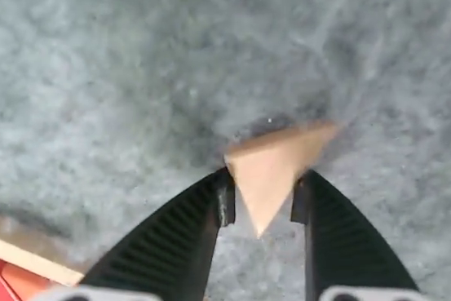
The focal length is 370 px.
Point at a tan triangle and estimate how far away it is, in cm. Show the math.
Position in the image: (276, 157)
Edges: (245, 141), (296, 180)
Apparent span = sqrt((296 - 245)^2 + (180 - 141)^2) = 64 px
Real span: about 2.0 cm
Distance from the camera = focal length * real span / apparent span = 370 * 2.0 / 64 = 11.6 cm
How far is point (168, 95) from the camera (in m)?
0.111
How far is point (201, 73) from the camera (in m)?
0.107
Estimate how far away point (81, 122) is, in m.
0.115
